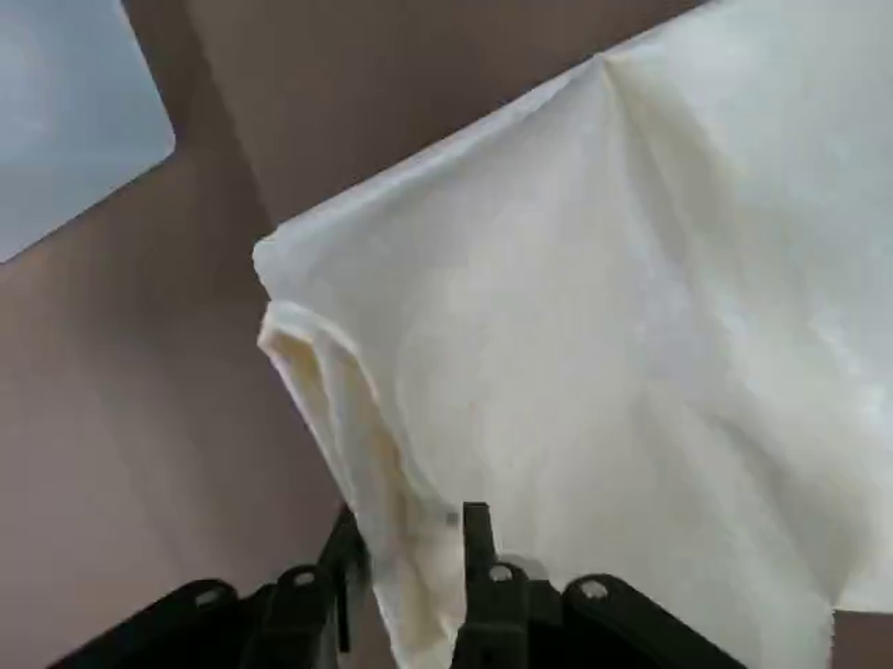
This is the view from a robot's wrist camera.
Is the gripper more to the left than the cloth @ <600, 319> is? yes
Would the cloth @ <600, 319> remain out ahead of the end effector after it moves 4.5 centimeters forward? yes
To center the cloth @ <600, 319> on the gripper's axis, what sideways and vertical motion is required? right 7.5 centimeters; up 5.2 centimeters
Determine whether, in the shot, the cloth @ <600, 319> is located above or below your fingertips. above
